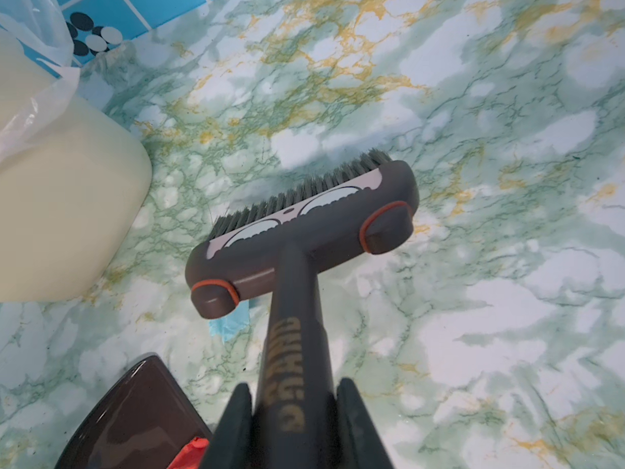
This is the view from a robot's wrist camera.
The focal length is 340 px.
Check whether the distance from the camera to point column 174, row 362 is below 20 cm.
Answer: Nope
Check whether the distance from the camera to point column 266, row 49 is below 20 cm.
Answer: Nope
Check whether the distance from the camera to point column 357, row 190 is below 10 cm.
Answer: Nope
Check whether the distance from the camera to point column 224, row 128 is below 67 cm.
Answer: Yep
Check whether the distance from the camera to point column 99, row 21 is below 30 cm.
Answer: Nope
